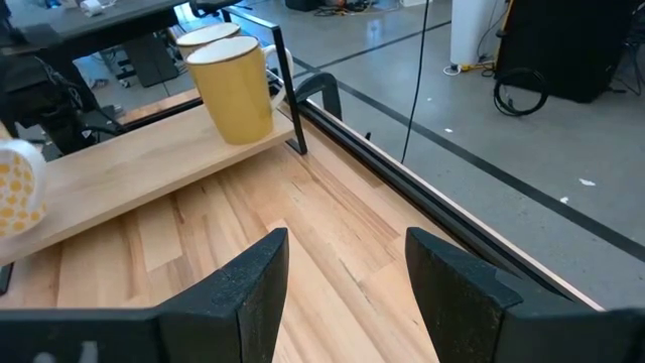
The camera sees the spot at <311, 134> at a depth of 53.1 cm.
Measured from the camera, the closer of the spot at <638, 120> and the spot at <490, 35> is the spot at <638, 120>.
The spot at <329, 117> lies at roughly 52.8 cm from the camera.
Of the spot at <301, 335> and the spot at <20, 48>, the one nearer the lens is the spot at <301, 335>.
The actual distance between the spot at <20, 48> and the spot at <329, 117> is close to 38.4 cm.
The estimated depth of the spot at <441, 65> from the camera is 260.6 cm.
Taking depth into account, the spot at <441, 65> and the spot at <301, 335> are 274.6 cm apart.
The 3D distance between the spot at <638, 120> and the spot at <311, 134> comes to 209.9 cm.
